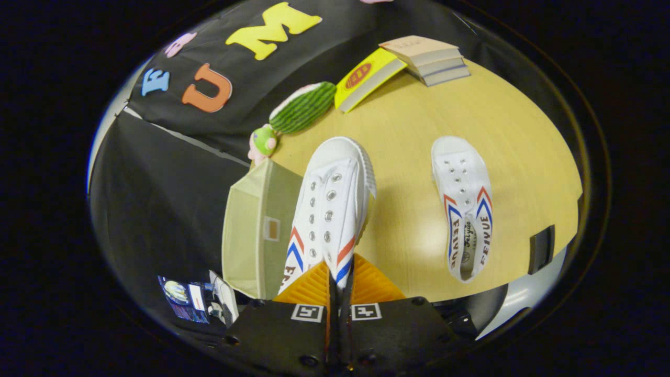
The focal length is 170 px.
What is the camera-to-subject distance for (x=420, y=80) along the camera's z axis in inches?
13.53

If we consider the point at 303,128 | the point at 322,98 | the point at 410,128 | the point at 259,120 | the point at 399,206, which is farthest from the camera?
the point at 259,120

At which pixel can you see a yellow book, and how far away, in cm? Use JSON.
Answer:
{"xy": [366, 78], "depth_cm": 36.4}

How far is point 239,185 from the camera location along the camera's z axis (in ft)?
1.195

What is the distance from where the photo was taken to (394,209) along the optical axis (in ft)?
0.951

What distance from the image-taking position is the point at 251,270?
0.342 meters

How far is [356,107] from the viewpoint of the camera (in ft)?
1.586

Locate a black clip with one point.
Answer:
(542, 248)

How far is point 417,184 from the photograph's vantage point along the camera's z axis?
282 millimetres

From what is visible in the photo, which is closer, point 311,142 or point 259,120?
point 311,142

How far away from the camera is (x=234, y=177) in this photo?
1034 mm

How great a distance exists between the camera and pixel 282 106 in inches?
18.83

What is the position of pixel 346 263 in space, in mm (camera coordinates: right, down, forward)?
(5, 59, 109)

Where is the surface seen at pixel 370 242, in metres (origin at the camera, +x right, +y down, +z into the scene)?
(0.056, 0.109, 0.293)

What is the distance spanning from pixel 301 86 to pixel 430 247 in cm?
81.5

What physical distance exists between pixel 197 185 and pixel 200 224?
0.309 m

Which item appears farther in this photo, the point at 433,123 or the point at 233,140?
the point at 233,140

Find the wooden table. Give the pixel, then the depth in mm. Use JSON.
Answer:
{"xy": [409, 220], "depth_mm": 266}

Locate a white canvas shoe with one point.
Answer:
[330,210]

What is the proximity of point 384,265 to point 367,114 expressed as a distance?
17.19 inches

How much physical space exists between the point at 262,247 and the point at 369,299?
0.196m

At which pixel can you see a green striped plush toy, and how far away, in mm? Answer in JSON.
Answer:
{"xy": [301, 107], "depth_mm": 477}

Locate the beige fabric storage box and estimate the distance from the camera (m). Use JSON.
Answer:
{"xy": [259, 230], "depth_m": 0.226}
